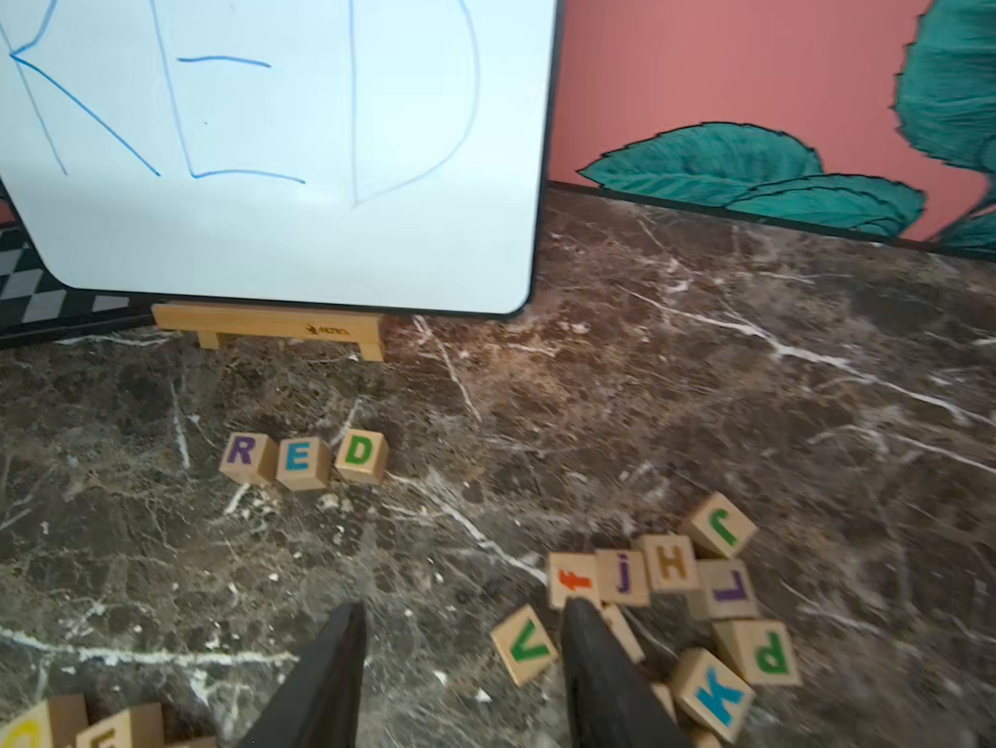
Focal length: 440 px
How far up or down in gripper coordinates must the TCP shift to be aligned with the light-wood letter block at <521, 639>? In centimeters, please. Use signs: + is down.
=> 16.3
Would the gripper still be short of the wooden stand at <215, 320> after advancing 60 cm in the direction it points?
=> No.
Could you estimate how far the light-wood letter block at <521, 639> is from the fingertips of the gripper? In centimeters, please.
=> 19.7
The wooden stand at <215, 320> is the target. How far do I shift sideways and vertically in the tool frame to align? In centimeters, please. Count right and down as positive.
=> [-20.1, 3.7]
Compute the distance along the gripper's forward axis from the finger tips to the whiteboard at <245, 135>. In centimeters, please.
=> 26.9
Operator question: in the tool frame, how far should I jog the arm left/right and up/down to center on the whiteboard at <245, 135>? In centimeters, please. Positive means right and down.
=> [-14.8, -8.9]
